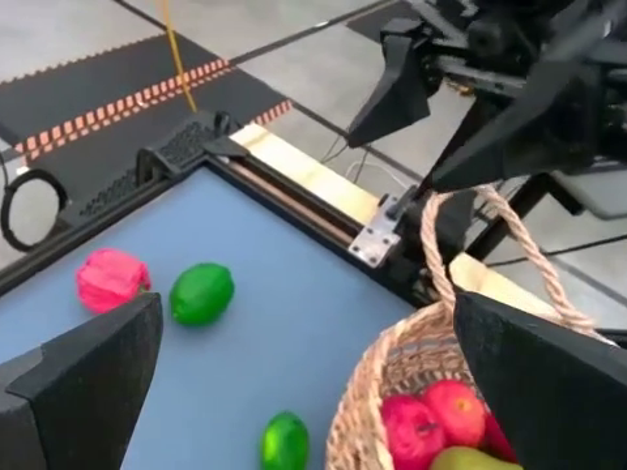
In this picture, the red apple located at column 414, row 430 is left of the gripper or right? Right.
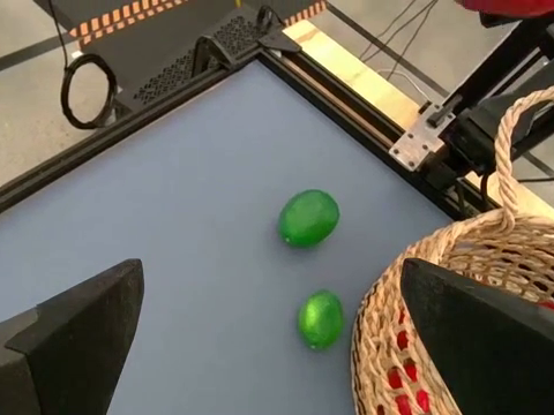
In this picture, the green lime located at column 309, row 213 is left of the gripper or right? Right.
